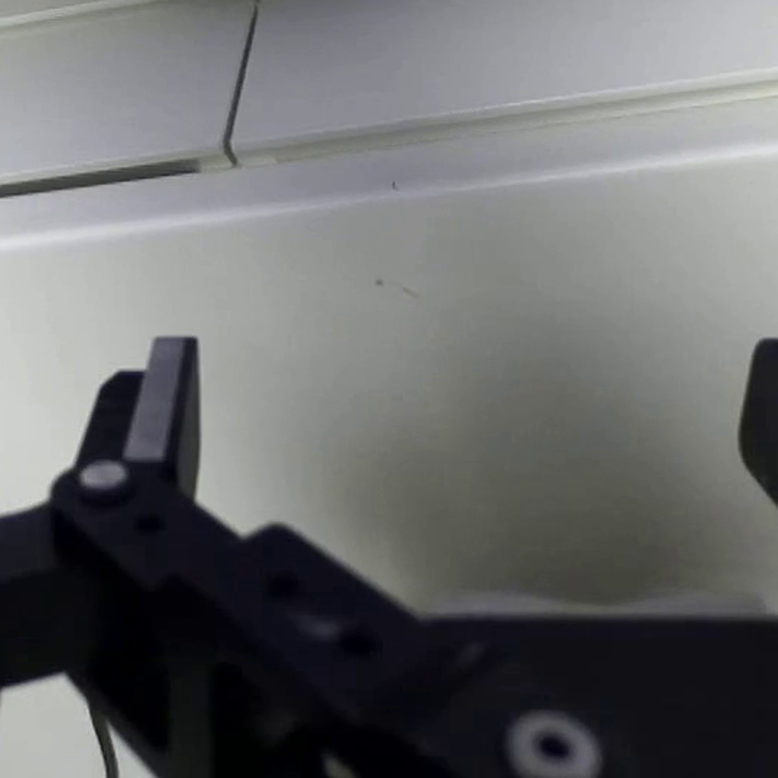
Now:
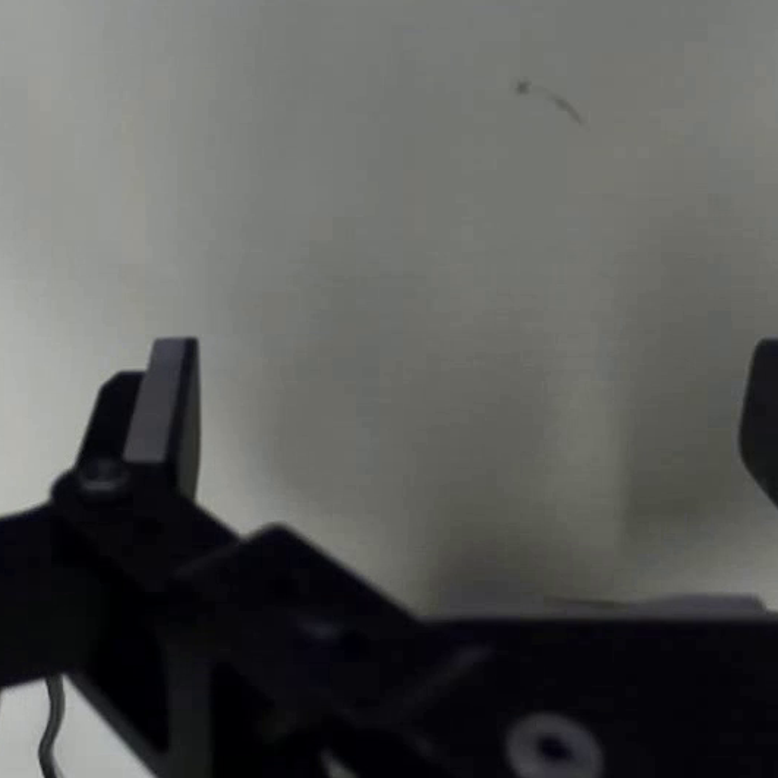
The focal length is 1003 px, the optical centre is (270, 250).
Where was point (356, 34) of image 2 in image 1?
[270, 259]
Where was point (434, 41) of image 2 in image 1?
[319, 260]
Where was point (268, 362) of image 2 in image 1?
[245, 474]
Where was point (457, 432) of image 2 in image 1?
[388, 514]
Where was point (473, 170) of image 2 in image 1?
[360, 334]
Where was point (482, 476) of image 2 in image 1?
[413, 546]
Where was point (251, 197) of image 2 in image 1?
[218, 362]
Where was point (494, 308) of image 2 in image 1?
[393, 422]
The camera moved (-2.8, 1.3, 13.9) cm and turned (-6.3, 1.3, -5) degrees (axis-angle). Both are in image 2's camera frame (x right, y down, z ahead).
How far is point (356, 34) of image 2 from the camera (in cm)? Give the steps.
Same point in image 1: (270, 259)
Lens distortion: small
Without the rotation = (270, 259) rotated by (6.3, -1.3, 5) degrees = (251, 147)
Disparity in y = 147 - 34 = 113 px
Pixels from centre = 147 - 250 = -103 px
Depth = (focal length * move down - pixels from centre * move ahead) / disparity = (1003 * 1.3 - (-103) * 13.9) / 113 = (1303.9 - (-1431.7)) / 113 = 2735.6 / 113 = 24.2 cm
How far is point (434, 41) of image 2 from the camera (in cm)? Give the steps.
Same point in image 1: (319, 260)
Lens distortion: small
Without the rotation = (319, 260) rotated by (6.3, -1.3, 5) degrees = (300, 153)
Disparity in x = 300 - 434 = -134 px
Pixels from centre = 300 - 270 = 30 px
Depth = (focal length * move right - pixels from centre * move ahead) / disparity = (1003 * (-2.8) - 30 * 13.9) / (-134) = (-2808.4 - 417) / (-134) = -3225.4 / (-134) = 24.1 cm
